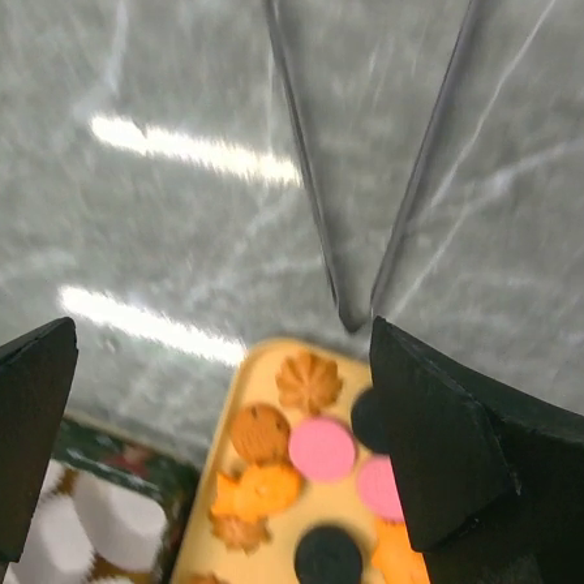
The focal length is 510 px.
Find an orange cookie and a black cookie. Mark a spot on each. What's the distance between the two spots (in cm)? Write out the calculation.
Orange cookie: pixel (258, 426), depth: about 34.8 cm
Black cookie: pixel (327, 554), depth: about 33.9 cm
Gap across the image: about 9.5 cm
Depth gap = 34.8 - 33.9 = 0.9 cm
Straight-line distance = sqrt(gap across the image^2 + depth gap^2) = sqrt(9.5^2 + 0.9^2) = 9.5 cm
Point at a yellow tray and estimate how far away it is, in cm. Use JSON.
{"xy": [325, 502], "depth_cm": 34.7}
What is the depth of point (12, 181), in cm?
38.6
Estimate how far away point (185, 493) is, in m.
0.35
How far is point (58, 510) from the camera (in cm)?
37.9
